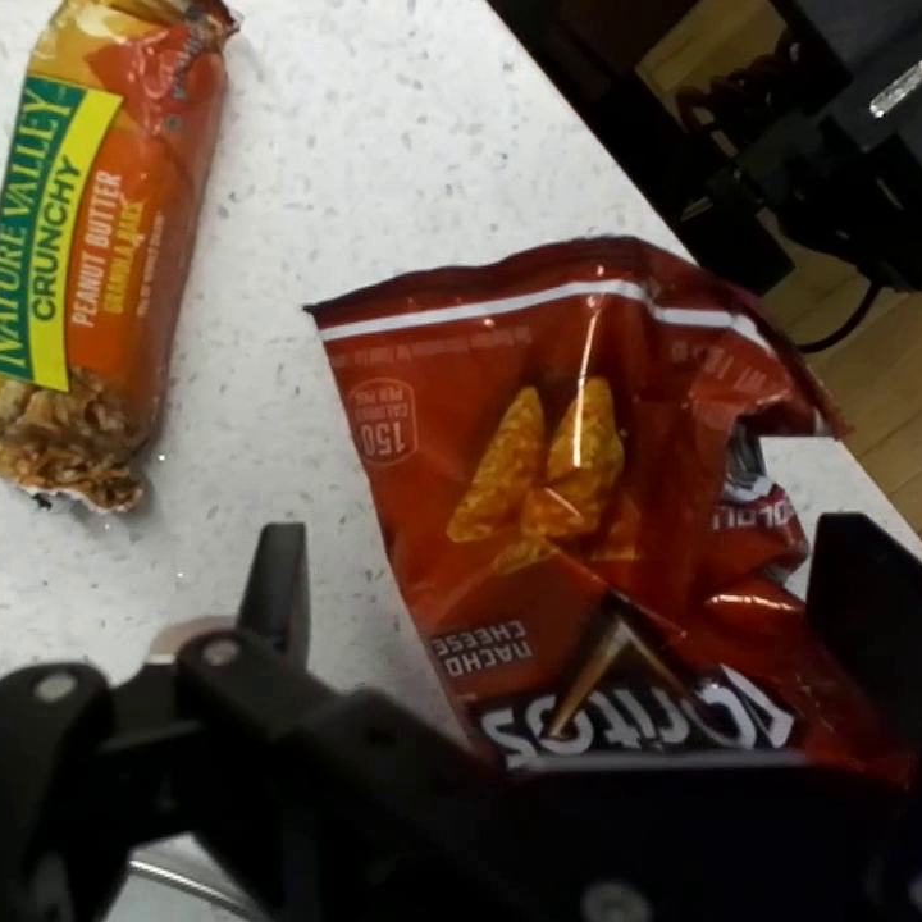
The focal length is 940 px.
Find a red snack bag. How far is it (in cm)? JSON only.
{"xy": [555, 375], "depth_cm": 18.3}
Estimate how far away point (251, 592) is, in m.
0.134
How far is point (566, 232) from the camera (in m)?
0.225
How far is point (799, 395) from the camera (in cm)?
16.6
